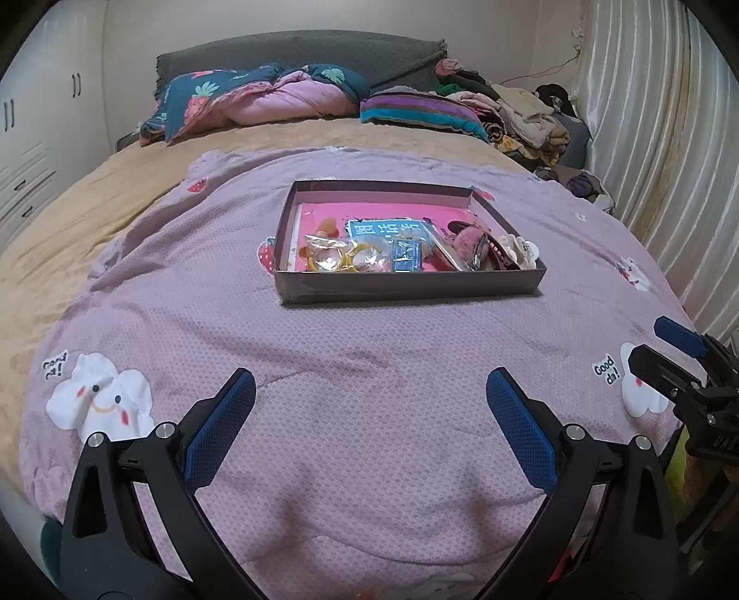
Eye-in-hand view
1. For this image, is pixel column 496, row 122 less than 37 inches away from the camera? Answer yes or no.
No.
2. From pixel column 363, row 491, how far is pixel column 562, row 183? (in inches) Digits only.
70.9
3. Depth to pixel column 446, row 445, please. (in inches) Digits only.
6.9
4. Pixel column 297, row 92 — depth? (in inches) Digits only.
40.5
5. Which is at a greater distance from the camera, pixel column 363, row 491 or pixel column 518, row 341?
pixel column 518, row 341
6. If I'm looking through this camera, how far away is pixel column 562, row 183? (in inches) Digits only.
51.1
